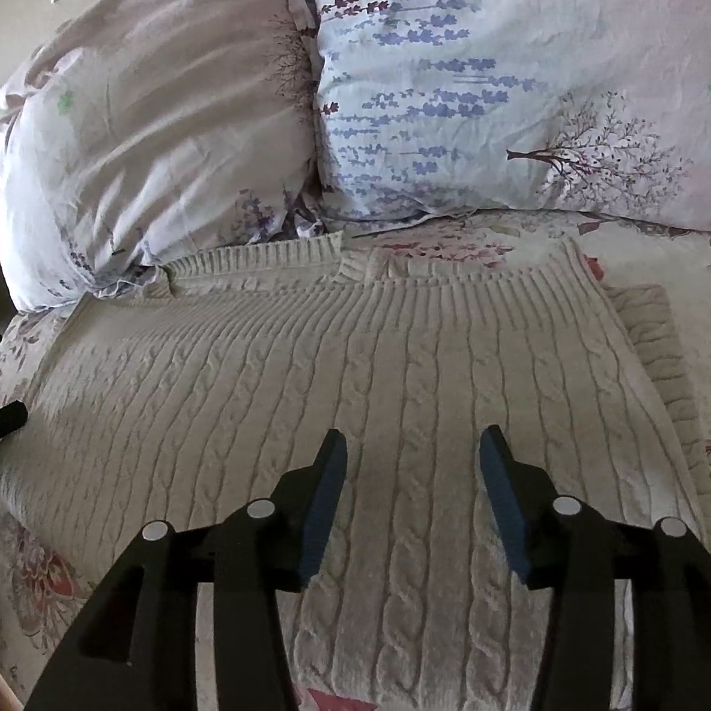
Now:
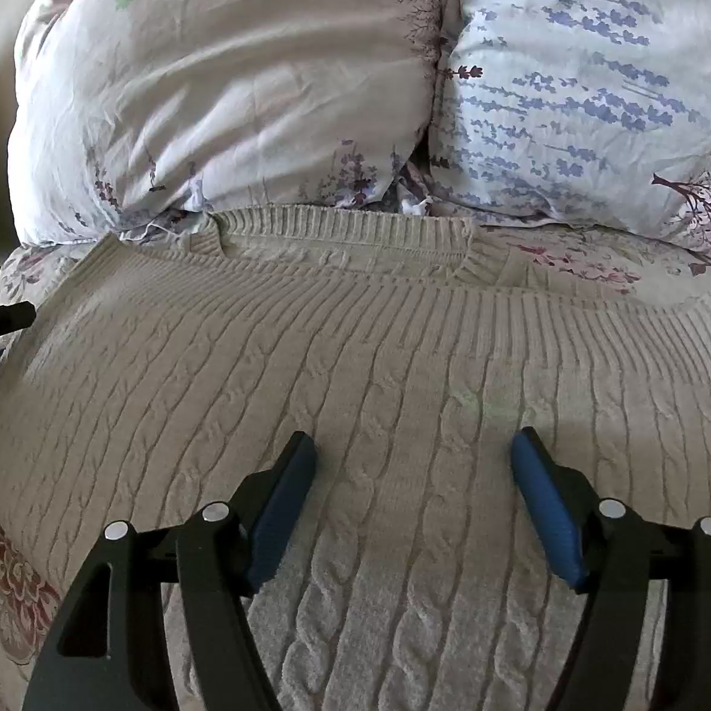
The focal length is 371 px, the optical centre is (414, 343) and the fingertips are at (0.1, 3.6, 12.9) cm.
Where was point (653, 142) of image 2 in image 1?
[497, 121]
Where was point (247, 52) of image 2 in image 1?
[160, 135]
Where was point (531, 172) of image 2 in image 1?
[392, 179]
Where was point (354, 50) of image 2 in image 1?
[239, 114]
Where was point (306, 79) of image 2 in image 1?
[206, 148]
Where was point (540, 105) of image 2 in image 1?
[387, 121]
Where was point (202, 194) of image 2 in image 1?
[150, 252]
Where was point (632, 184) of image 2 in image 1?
[489, 165]
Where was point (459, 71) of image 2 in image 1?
[323, 109]
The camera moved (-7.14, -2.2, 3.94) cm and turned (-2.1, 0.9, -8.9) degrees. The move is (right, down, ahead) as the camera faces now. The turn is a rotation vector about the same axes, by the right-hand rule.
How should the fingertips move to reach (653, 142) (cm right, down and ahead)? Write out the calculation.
In image 1: (497, 121)
Lens distortion: too large to triangulate
Depth ~ 16.6 cm
Right of the camera ~ 14.5 cm
Down from the camera ~ -12.2 cm
From the fingertips = (right, down, depth) - fingertips = (14.5, -12.2, 16.6) - (0.1, 3.6, 12.9) = (14.4, -15.8, 3.7) cm
Between the fingers? no
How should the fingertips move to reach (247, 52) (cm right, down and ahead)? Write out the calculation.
In image 1: (160, 135)
Lens distortion: too large to triangulate
Depth ~ 15.4 cm
Right of the camera ~ -10.0 cm
Down from the camera ~ -17.5 cm
From the fingertips = (right, down, depth) - fingertips = (-10.0, -17.5, 15.4) - (0.1, 3.6, 12.9) = (-10.1, -21.1, 2.5) cm
Between the fingers? no
